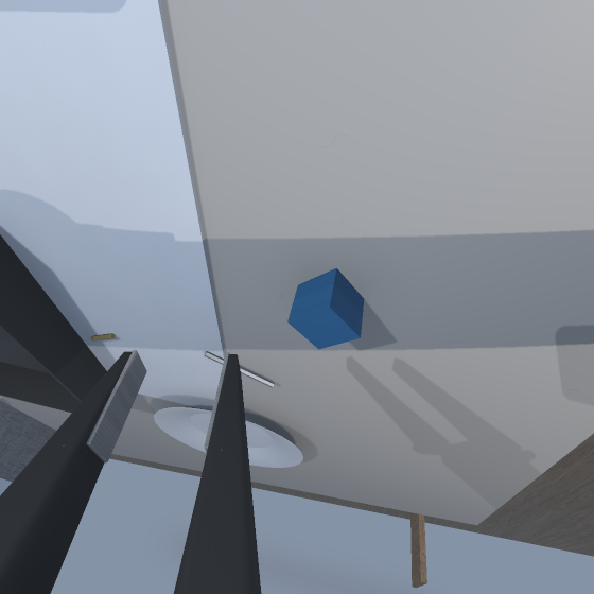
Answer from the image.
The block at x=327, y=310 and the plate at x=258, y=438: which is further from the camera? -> the plate
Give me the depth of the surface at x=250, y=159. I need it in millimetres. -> around 159 millimetres
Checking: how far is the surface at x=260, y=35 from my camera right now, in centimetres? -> around 12.1 centimetres
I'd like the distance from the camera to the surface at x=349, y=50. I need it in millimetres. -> around 119 millimetres
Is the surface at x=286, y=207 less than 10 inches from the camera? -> yep
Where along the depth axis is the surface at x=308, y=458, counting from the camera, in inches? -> around 20.5 inches
